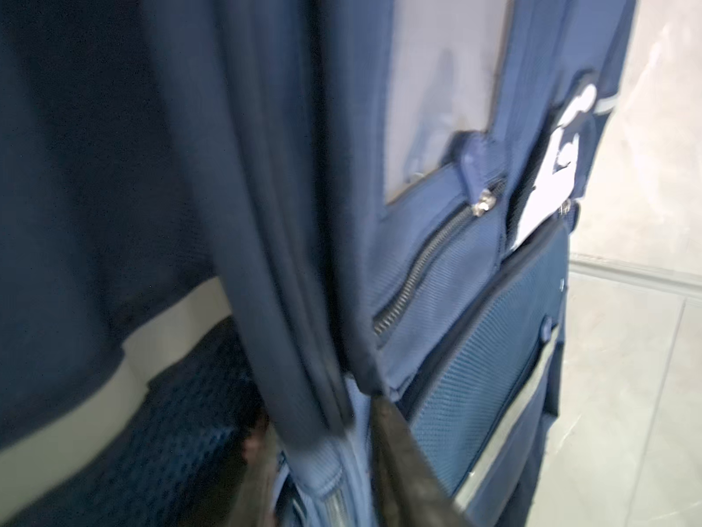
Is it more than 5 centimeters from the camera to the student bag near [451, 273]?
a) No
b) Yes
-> b) Yes
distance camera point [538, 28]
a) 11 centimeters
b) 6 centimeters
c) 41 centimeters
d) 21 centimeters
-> a) 11 centimeters
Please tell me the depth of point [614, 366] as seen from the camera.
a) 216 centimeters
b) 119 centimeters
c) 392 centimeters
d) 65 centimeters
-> d) 65 centimeters
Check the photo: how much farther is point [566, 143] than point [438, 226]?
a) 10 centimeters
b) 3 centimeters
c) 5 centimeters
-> c) 5 centimeters
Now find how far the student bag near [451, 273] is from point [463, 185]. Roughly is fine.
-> 3 centimeters.
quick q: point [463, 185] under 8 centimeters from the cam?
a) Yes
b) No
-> b) No
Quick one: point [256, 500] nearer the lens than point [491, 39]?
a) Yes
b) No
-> a) Yes
